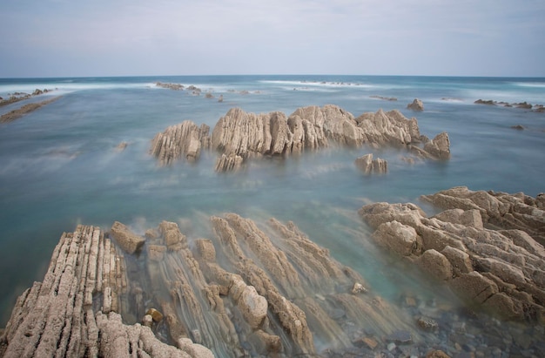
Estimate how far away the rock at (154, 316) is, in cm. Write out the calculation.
Edge pixels: (148, 308), (161, 320)
Real size ≈ 33.5 cm
Size in pixels = √((161 - 148)² + (320 - 308)²) = 18 px
Focal length ≈ 300 px
Distance from the camera = focal length × real size / size in pixels = 300 × 33.5 / 18 = 558.3 cm
